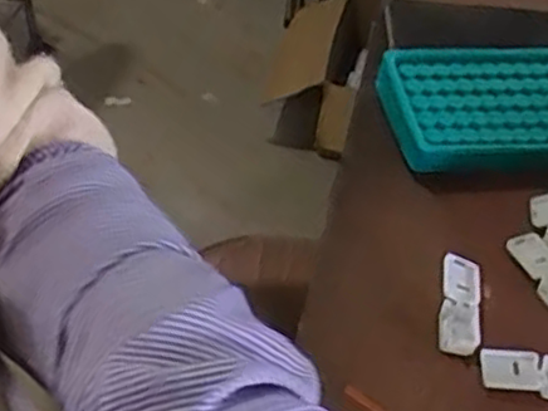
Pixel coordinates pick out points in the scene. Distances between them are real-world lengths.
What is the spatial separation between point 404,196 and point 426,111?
6.3cm

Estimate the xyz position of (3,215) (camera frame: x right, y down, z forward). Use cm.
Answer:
(-11.7, 0.4, 33.7)

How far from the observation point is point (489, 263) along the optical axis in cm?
46.2

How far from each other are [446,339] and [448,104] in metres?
0.181

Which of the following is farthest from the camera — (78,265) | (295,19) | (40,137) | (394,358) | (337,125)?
(295,19)

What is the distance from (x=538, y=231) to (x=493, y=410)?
13.2 cm

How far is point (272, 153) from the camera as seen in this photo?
181.3 cm

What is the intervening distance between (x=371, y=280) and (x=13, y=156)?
0.210 m

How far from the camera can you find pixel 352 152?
55.8 cm

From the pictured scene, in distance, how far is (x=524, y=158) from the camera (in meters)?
0.517

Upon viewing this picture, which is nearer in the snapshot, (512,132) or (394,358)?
(394,358)

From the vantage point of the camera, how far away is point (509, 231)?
48.5 cm

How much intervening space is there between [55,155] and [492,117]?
299 millimetres

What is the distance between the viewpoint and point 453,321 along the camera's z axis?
1.406 ft

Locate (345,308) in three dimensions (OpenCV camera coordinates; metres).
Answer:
(0.039, 0.057, 0.444)

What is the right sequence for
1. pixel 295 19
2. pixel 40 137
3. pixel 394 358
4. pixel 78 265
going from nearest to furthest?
pixel 78 265 < pixel 40 137 < pixel 394 358 < pixel 295 19

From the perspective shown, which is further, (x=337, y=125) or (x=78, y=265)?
(x=337, y=125)

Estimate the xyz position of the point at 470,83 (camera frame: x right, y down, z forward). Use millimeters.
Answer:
(132, -82, 552)

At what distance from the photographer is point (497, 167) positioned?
51.3 centimetres

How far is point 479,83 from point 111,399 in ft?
1.253

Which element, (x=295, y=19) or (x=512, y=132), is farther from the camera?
(x=295, y=19)

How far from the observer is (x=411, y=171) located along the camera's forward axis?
51.6 cm

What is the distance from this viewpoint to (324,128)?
5.217 ft
